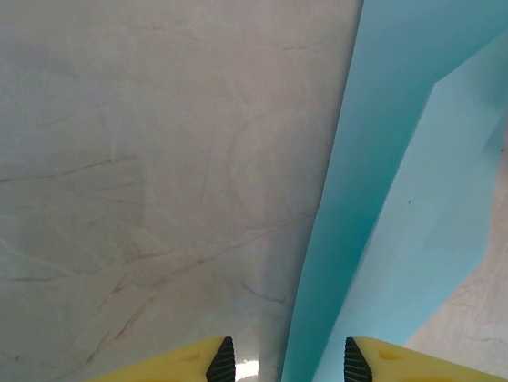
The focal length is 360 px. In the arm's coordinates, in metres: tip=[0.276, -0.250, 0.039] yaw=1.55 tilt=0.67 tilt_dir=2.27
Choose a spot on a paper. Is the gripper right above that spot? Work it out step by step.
Paper: pixel (410, 182)
Spot straight below the gripper: (252, 330)
Offset right in the image ≈ 0.064 m
Offset up in the image ≈ 0.048 m
Image right, in the arm's axes = (cos(yaw), sin(yaw)) = (cos(1.55), sin(1.55)) = (0.021, 1.000)
Image up, in the arm's axes = (-sin(yaw), cos(yaw)) = (-1.000, 0.021)
Move = offset right × image right + offset up × image up = 0.064 × (0.021, 1.000) + 0.048 × (-1.000, 0.021) = (-0.047, 0.065) m
New position = tip + move = (0.276, -0.250) + (-0.047, 0.065) = (0.229, -0.185) m
Length of the move = √((-0.047)² + 0.065²) = 0.080 m
Lined up (within 0.02 m)? 0.080 ≥ 0.02, so no
